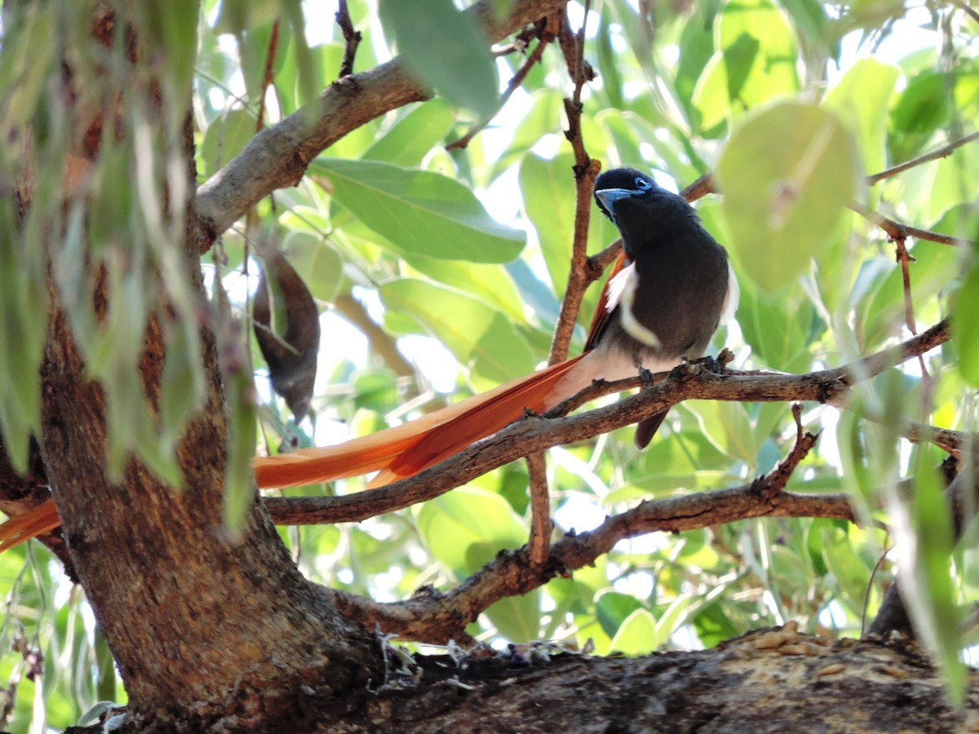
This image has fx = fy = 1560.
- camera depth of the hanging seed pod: 28.1 in
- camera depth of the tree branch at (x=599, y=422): 23.2 in
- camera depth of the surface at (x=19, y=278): 16.0 in
